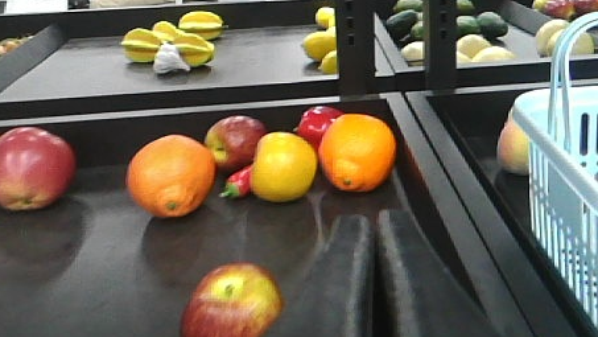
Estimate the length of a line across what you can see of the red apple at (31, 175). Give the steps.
True span: about 9.5 cm
Opposite edges: (31, 127), (31, 209)
Apparent span = 209 - 127 = 82 px
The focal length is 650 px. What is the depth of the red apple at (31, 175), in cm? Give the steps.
Depth = focal length * true span / apparent span = 650 * 9.5 / 82 = 75.3 cm
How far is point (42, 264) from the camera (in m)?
0.66
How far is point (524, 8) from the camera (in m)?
1.56
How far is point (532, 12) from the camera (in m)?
1.52
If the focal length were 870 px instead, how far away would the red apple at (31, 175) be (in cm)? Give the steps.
Depth = focal length * true span / apparent span = 870 * 9.5 / 82 = 100.8 cm
